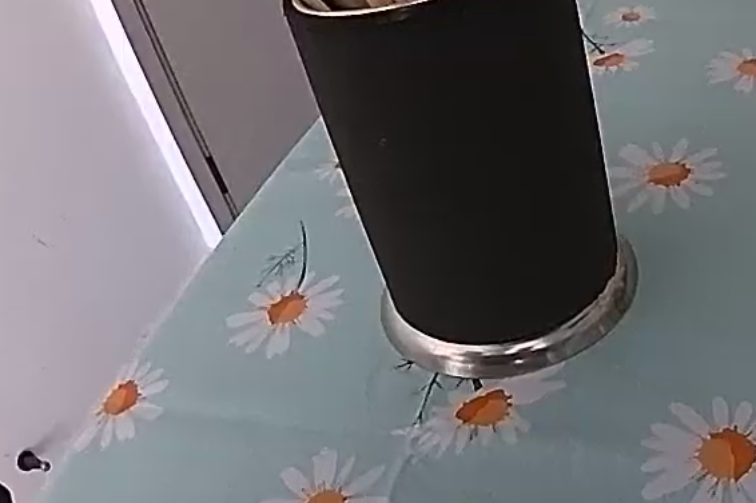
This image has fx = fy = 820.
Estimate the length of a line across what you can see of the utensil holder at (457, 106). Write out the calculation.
Real size ~ 9.8 cm
Edges: (348, 186), (596, 125)
Size in the image = sqrt((596 - 348)**2 + (186 - 125)**2) = 255 px
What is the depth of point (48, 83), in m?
1.459
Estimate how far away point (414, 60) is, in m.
0.259
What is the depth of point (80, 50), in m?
1.522
